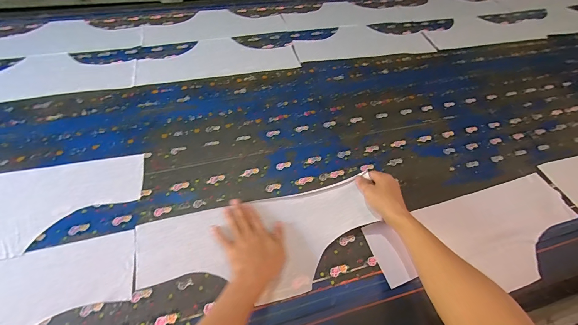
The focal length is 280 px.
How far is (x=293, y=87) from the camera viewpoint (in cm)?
80.7

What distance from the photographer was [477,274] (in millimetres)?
395

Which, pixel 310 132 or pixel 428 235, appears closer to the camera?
pixel 428 235

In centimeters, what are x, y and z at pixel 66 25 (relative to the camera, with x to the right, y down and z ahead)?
(-75.6, -46.8, 95.3)

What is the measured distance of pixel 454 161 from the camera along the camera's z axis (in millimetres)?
677

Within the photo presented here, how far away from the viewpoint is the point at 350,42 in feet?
3.239

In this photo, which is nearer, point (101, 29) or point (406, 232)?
point (406, 232)

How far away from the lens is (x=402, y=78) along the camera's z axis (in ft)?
2.848

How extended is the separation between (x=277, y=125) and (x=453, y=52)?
2.362 ft

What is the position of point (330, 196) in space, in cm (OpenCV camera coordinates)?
(8.7, 7.2, 58.8)

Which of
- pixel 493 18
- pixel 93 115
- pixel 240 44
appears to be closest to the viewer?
pixel 93 115

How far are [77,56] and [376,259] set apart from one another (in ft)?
3.291

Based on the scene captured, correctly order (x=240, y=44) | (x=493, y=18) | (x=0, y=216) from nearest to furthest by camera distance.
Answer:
(x=0, y=216), (x=240, y=44), (x=493, y=18)

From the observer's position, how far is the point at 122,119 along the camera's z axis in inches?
27.78

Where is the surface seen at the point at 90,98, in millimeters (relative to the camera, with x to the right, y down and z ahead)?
(-530, -172, 746)

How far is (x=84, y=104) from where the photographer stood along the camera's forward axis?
732 mm

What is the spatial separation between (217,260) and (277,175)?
217mm

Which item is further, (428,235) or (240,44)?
(240,44)

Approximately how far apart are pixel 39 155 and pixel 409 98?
935 millimetres

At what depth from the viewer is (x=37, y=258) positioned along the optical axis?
1.620 feet

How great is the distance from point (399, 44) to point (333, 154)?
0.603m

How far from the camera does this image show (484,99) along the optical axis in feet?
2.679

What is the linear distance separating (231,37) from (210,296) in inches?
31.32
